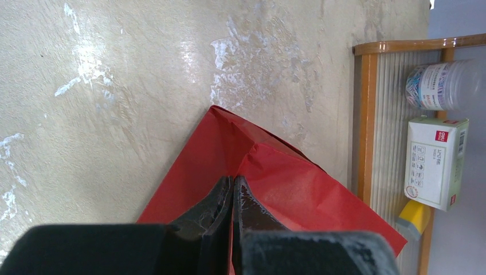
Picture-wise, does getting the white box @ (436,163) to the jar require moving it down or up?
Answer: up
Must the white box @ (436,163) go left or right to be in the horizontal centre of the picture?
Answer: left
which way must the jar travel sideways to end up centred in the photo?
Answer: left
